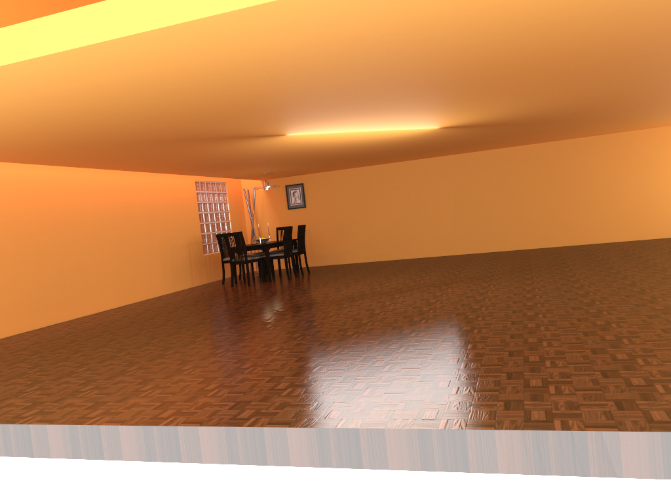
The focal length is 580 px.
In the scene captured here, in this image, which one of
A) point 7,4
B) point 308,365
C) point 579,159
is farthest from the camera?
point 579,159

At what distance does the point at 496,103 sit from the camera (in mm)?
5214

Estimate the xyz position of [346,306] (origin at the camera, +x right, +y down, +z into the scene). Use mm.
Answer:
(103, 526, 5521)

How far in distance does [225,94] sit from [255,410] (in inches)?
82.0

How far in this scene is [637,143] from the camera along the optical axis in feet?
29.7

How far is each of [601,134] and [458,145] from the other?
253 cm

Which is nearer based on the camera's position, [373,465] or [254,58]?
[373,465]

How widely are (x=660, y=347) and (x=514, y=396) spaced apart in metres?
1.06

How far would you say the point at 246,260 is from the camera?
850 centimetres

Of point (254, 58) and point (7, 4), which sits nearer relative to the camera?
point (254, 58)

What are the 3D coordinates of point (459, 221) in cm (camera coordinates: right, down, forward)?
(213, -51, 998)

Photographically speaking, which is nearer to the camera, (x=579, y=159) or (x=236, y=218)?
(x=579, y=159)

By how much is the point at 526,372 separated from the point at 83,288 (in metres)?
5.75

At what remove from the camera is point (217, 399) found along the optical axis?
292cm

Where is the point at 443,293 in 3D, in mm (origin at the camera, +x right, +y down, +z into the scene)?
(1057, 415, 5700)

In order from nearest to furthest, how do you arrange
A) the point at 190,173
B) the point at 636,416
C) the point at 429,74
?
the point at 636,416, the point at 429,74, the point at 190,173

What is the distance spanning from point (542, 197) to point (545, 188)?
16cm

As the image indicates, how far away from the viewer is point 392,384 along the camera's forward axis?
2859 mm

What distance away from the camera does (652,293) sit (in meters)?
4.53

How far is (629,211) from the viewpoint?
9.16 m

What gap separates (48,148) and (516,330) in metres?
4.13

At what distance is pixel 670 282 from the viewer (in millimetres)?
4949

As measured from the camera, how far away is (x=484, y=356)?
3.20m
